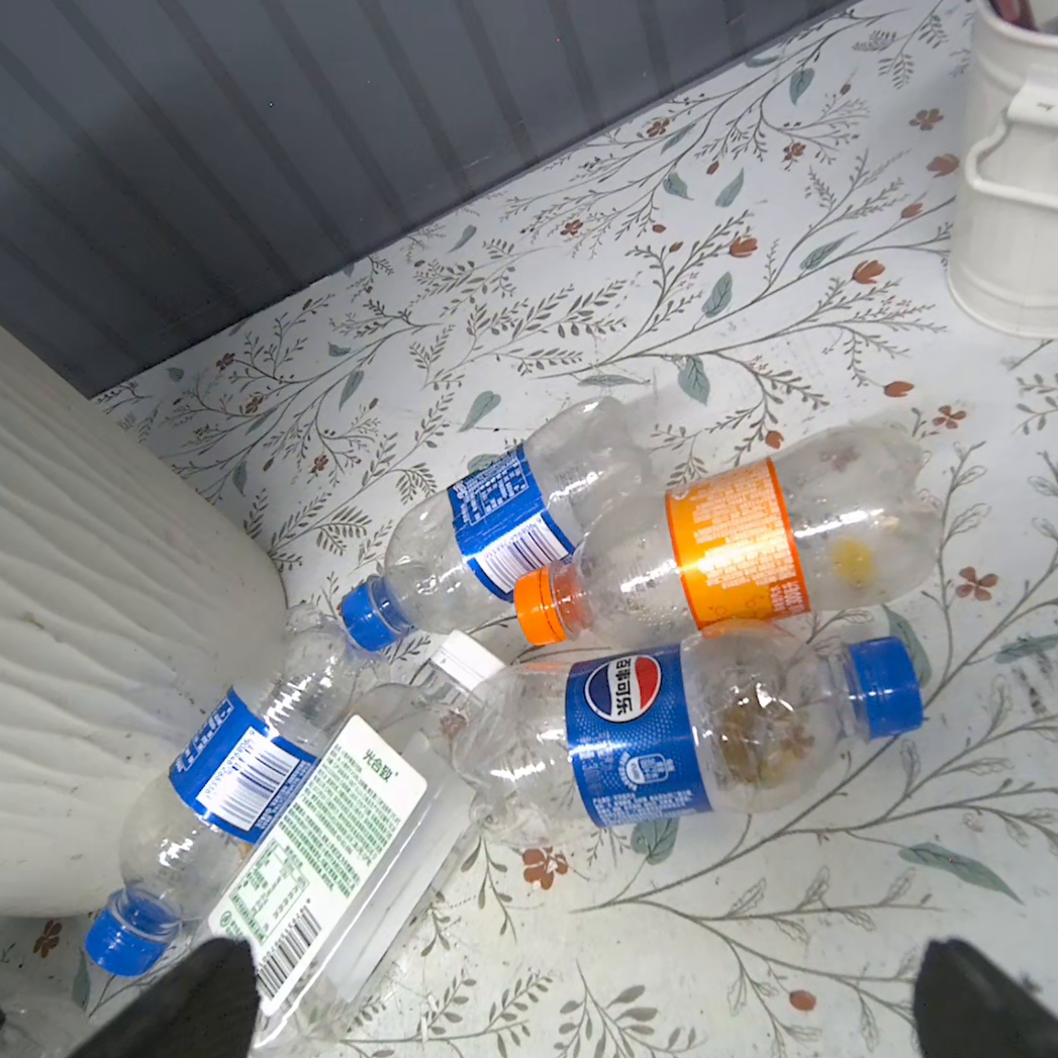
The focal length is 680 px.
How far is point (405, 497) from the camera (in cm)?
39.7
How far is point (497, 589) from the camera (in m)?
0.293
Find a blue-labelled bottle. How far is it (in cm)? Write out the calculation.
Location: (208, 807)
Opposite edges: (173, 761), (267, 831)
Apparent size = √((267 - 173)² + (831 - 761)²) = 117 px
Physical size ≈ 4.7 cm
Depth = focal length × physical size / apparent size = 680 × 4.7 / 117 = 27.3 cm
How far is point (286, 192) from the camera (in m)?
0.530
